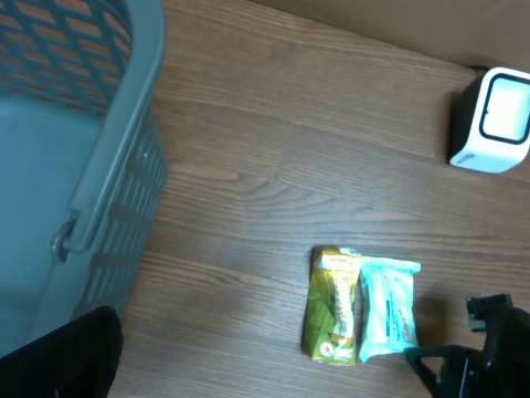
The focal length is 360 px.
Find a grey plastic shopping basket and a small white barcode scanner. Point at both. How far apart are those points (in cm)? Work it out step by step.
Grey plastic shopping basket: at (56, 167), depth: about 42.3 cm
Small white barcode scanner: at (496, 105), depth: about 46.5 cm
Offset across the image: about 55.1 cm
Depth offset = 46.5 - 42.3 = 4.2 cm
Distance = sqrt(offset across the image^2 + depth offset^2) = sqrt(55.1^2 + 4.2^2) = 55.3 cm
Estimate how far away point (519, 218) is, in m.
0.526
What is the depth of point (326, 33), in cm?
52.8
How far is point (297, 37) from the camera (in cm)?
52.0
